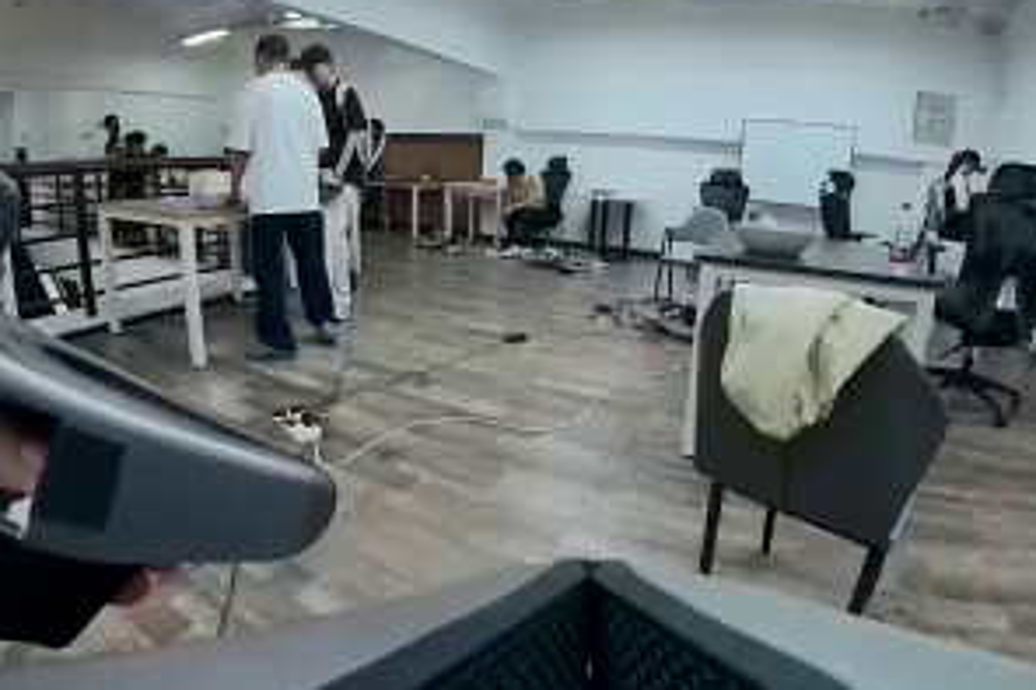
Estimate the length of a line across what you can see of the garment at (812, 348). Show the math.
Real size ≈ 20.2 cm
Edges: (802, 429), (821, 287)
Apparent size = √((821 - 802)² + (429 - 287)²) = 143 px
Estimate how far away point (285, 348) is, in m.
2.403
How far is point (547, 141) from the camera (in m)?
6.053
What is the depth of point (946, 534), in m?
1.396
